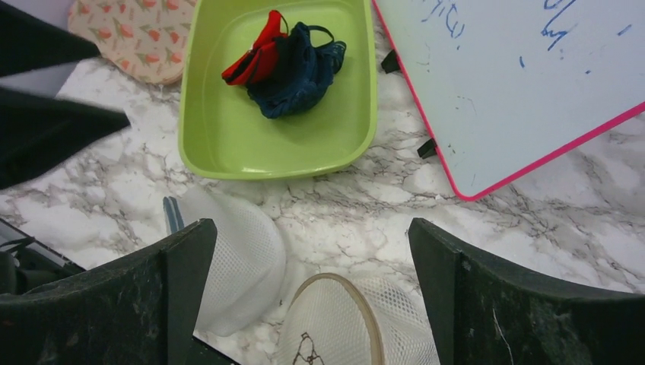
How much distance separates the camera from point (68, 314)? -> 2.5 inches
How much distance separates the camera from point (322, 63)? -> 18.4 inches
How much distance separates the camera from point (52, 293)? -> 2.7 inches
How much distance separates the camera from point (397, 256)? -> 17.2 inches
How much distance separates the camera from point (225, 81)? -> 20.5 inches
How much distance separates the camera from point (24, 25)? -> 9.4 inches
